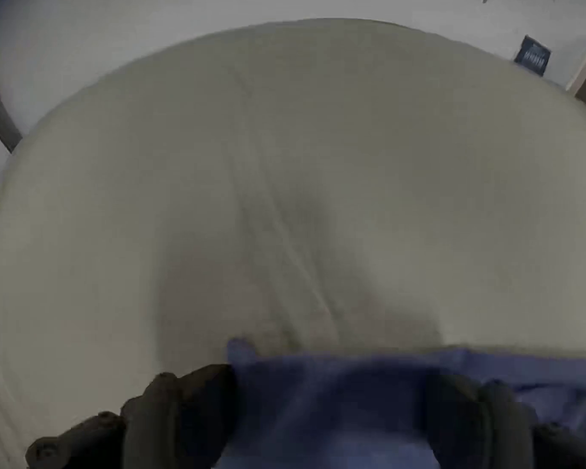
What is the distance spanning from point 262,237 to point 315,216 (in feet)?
0.097

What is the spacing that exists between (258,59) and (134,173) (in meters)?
0.207

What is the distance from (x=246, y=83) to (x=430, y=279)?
0.237m

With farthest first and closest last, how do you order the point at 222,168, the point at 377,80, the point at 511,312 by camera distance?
the point at 377,80 > the point at 222,168 > the point at 511,312

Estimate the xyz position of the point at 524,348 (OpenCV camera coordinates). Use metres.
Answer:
(0.125, 0.059, 0.079)

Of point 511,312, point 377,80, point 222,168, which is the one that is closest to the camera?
point 511,312

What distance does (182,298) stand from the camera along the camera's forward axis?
11.5 cm

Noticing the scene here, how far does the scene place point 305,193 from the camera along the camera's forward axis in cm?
13.5

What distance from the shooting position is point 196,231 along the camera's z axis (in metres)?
0.130

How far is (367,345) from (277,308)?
43 millimetres

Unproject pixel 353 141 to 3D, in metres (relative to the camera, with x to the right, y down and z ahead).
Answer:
(0.039, -0.064, 0.155)

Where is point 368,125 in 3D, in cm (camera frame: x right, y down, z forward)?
(5.4, -8.3, 16.5)

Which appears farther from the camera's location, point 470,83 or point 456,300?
point 470,83

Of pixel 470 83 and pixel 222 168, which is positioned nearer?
pixel 222 168

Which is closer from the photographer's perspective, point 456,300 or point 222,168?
point 456,300

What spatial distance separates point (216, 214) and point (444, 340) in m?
0.135

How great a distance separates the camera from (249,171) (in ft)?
0.484

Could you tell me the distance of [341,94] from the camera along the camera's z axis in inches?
7.51

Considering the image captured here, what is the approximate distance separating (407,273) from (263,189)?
9.1 cm

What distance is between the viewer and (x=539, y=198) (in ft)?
0.411

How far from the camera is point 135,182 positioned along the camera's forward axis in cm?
15.9

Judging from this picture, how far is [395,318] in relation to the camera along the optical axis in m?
0.097

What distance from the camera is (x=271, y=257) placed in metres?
0.117
